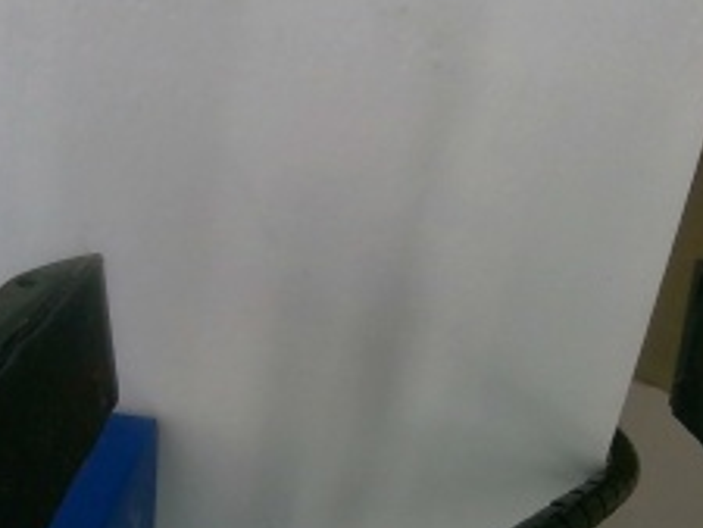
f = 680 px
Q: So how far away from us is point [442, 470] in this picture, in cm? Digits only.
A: 21.6
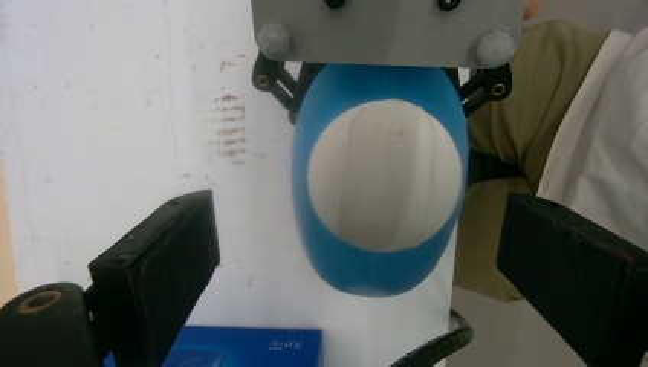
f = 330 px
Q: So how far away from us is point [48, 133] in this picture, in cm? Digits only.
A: 36.0
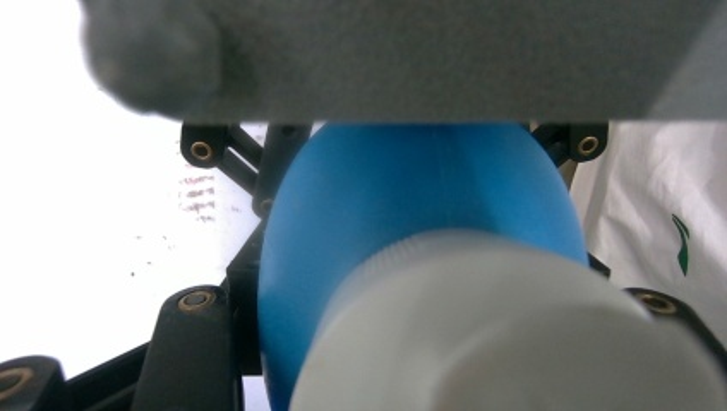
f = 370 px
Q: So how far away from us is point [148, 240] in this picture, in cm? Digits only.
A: 31.4
